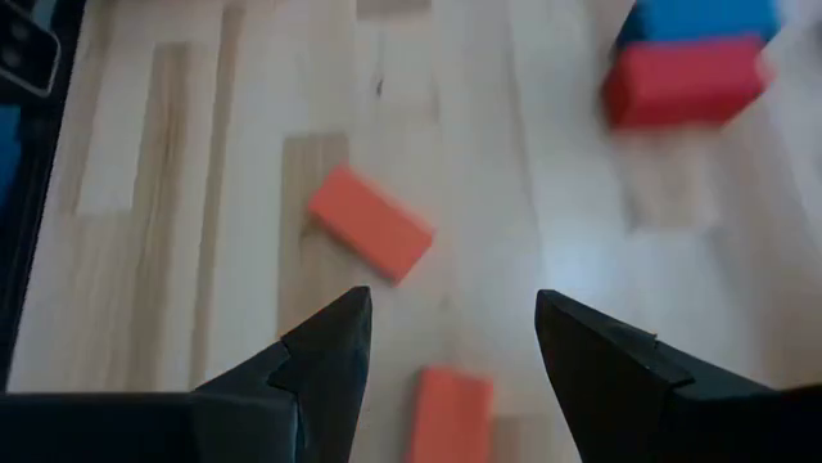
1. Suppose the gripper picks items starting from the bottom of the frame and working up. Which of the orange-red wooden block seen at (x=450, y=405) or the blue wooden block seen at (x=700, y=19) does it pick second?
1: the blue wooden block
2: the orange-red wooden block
1
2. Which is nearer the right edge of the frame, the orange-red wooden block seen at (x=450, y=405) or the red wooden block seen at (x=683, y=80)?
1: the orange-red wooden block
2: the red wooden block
2
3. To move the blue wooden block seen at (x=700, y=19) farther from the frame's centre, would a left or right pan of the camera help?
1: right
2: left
2
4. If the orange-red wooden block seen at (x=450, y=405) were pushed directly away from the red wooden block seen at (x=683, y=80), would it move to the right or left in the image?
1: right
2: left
2
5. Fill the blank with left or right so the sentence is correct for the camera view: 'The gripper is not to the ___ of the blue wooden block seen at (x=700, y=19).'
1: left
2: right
2
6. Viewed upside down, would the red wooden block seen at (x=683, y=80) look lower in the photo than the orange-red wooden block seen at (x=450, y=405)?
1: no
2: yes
2
